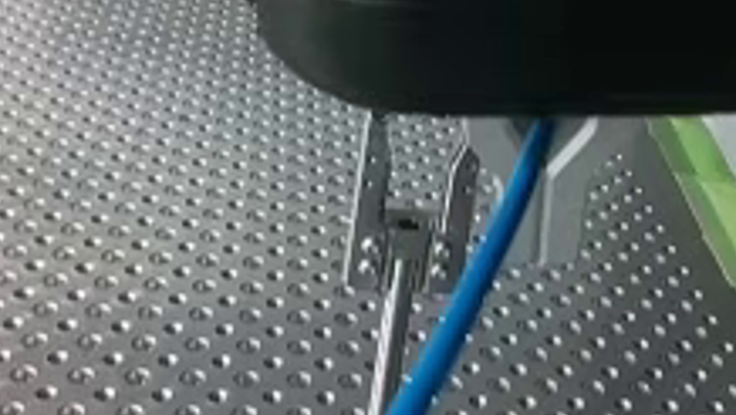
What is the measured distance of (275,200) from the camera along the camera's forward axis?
20.43 inches

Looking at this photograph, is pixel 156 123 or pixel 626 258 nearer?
pixel 626 258

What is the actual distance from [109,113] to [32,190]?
3.67 inches

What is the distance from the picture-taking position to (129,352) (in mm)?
407

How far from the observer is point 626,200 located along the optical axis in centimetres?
55.8

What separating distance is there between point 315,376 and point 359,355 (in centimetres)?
2.3

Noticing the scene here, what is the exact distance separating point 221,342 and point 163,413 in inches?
1.78

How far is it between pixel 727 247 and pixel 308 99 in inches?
10.27

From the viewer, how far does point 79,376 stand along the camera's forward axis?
0.40 metres

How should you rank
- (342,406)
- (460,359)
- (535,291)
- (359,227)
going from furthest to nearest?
(535,291) → (460,359) → (342,406) → (359,227)

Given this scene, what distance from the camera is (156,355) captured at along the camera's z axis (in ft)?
1.34

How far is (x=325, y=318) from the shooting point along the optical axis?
0.44m

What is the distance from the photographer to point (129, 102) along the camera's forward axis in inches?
23.39

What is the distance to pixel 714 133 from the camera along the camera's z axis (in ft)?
2.15

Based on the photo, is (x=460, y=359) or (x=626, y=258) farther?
(x=626, y=258)

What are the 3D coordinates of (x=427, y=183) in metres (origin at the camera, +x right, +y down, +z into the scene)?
(0.032, -0.013, 0.550)

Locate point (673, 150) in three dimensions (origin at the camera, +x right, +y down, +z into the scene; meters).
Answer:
(0.188, -0.035, 0.620)

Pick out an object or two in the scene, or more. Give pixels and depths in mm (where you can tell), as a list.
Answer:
- forked clip (406, 224): 274 mm
- blue cable (440, 359)
